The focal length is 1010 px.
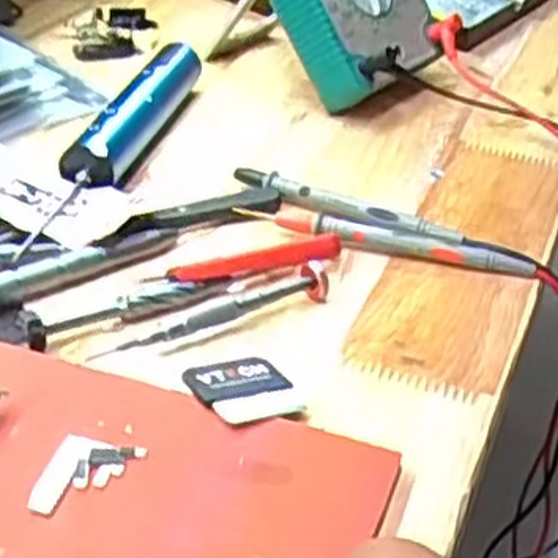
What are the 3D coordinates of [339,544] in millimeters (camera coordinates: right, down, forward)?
(20, 87, 324)

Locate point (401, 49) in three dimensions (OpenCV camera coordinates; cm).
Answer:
(7.7, -14.3, 63.5)

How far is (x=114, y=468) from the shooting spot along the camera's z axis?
0.352 m

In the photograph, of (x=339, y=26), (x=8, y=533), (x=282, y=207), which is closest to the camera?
(x=8, y=533)

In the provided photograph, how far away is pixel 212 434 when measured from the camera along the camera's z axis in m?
0.368

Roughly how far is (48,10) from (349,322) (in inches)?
17.00

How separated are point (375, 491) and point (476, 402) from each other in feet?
0.254

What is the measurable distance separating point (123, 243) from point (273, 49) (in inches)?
10.50

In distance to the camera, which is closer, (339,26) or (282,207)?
(282,207)

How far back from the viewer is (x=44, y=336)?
41.4 cm

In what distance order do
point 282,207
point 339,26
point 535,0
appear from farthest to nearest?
point 535,0, point 339,26, point 282,207

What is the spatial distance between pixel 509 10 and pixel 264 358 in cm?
45.6

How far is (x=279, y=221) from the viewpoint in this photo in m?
0.506

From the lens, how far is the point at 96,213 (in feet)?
1.629

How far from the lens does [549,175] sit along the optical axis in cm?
57.9

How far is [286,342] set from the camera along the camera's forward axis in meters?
0.426

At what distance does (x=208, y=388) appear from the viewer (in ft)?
1.272

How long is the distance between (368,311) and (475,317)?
49 millimetres

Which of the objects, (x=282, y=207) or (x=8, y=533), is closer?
(x=8, y=533)

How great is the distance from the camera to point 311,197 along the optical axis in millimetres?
517

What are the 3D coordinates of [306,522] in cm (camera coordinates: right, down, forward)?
(0.9, 8.2, 33.6)

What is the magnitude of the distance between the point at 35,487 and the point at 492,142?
369mm

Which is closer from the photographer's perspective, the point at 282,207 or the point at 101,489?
the point at 101,489
